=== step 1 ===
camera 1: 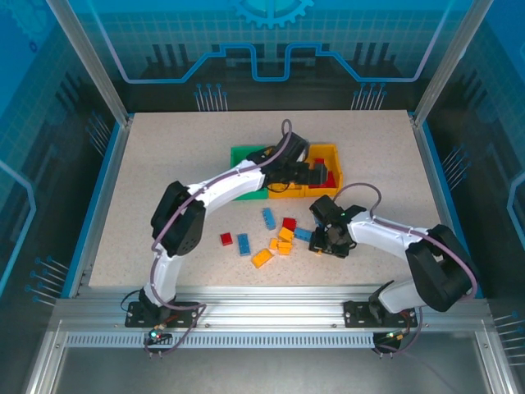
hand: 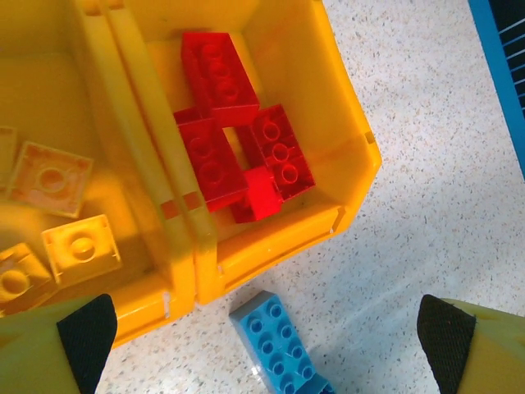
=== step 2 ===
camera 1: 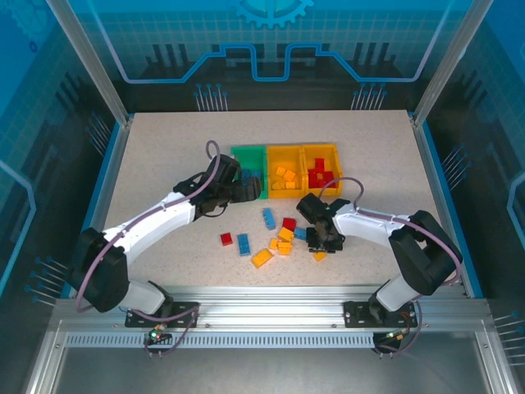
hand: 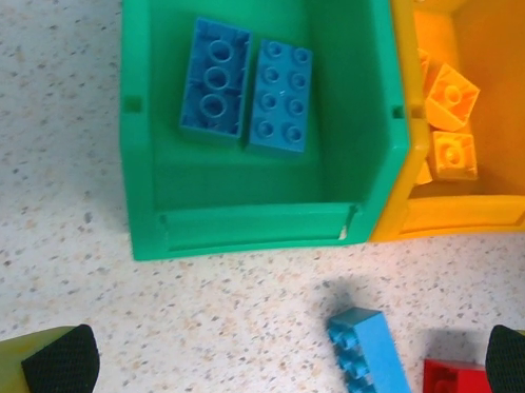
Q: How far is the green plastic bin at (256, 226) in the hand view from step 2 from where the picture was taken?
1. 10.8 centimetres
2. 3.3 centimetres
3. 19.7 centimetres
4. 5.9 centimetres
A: 3
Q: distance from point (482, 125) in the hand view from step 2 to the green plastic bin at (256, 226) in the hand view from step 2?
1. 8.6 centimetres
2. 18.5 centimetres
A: 2
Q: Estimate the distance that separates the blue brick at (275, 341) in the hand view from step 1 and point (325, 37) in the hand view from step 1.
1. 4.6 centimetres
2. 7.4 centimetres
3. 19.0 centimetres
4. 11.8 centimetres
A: 3
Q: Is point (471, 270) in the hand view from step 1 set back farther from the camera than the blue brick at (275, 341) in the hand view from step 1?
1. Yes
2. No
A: 1
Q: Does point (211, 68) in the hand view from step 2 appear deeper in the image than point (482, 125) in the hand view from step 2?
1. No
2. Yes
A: 1
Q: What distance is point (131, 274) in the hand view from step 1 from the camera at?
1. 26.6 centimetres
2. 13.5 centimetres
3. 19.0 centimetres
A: 3
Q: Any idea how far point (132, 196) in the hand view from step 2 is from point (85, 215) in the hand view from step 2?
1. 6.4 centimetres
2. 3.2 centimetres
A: 1
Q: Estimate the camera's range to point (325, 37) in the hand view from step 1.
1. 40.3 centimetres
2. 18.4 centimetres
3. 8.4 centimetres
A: 2
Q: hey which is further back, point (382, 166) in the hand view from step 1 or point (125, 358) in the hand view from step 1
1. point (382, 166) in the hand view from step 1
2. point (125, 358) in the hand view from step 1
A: 1
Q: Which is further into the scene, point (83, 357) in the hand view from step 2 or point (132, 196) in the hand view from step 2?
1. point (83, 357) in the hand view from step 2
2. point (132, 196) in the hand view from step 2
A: 2
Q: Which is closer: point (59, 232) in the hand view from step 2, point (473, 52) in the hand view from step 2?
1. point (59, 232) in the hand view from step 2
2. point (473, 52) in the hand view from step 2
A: 1
